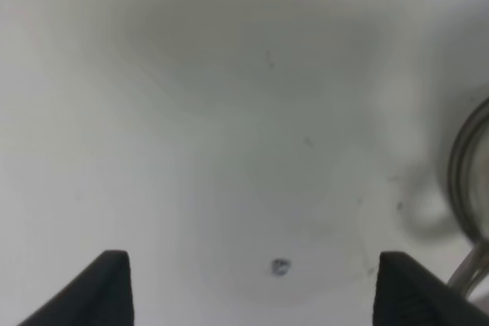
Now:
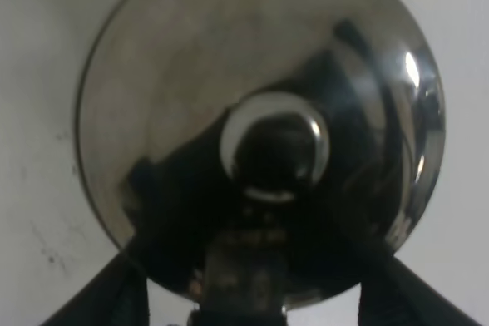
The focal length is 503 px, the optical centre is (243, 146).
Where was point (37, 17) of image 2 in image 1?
[380, 96]
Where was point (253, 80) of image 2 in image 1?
out of view
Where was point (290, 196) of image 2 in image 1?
out of view
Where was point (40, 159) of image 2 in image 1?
[368, 202]
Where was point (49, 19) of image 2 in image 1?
[390, 98]
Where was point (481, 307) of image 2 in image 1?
out of view
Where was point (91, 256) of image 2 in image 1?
hidden
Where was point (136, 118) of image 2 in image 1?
out of view
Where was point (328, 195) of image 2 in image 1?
out of view
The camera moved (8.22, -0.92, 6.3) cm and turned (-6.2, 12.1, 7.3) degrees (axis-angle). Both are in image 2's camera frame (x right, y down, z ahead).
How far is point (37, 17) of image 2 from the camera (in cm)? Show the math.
In image 1: (380, 96)
Lens distortion: small
Without the rotation = (380, 96) rotated by (6.2, -12.1, -7.3) degrees = (261, 33)
Parallax in x = 261 - 37 = 224 px
Pixels from centre = 261 - 243 = 18 px
Depth = (focal length * move right - pixels from centre * move ahead) / parallax = (503 * 8.22 - 18 * 6.3) / 224 = (4134.66 - 113.4) / 224 = 4021.26 / 224 = 18.0 cm
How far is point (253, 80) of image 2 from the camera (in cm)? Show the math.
In image 1: out of view, so can't triangulate
Depth ~ 9.5 cm
